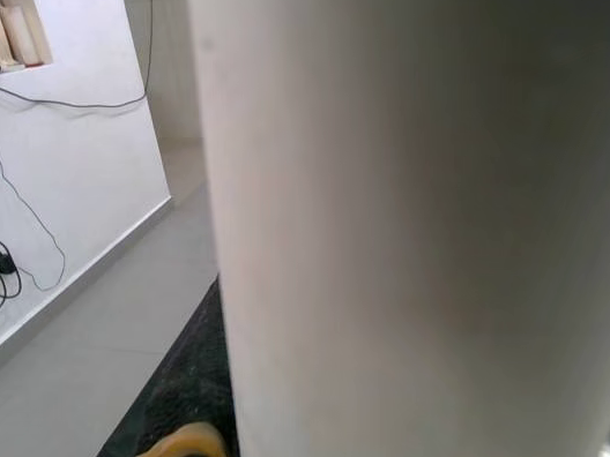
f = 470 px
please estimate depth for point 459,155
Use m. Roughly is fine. 0.05 m
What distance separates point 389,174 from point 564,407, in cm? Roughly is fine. 4 cm
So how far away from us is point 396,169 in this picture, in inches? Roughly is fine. 2 in
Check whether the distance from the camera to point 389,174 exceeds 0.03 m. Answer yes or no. yes
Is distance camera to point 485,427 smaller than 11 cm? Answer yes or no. yes
